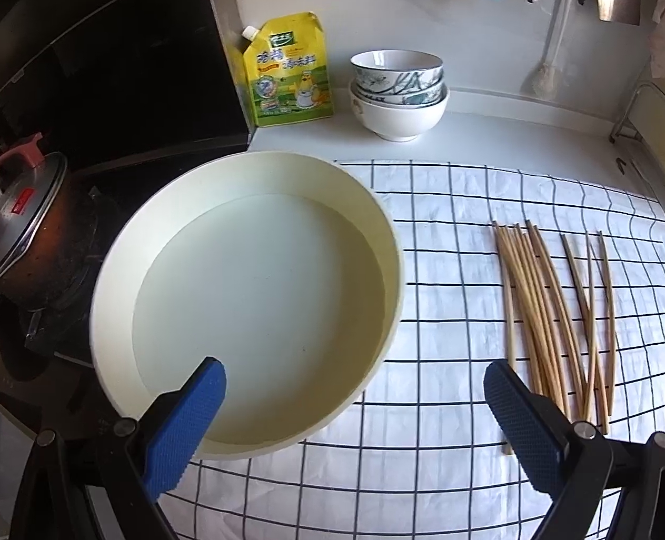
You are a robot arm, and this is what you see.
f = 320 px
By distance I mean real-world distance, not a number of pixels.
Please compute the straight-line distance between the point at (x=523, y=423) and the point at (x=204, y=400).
Around 9.9 cm.

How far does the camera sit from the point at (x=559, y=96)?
Approximately 38.7 cm.

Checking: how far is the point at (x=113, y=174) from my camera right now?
It's roughly 48.9 cm from the lens.

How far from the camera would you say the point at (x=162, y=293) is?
That's 30.7 cm.

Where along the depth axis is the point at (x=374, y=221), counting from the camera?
The point at (x=374, y=221) sits about 28.2 cm away.

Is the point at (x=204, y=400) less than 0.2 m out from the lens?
Yes

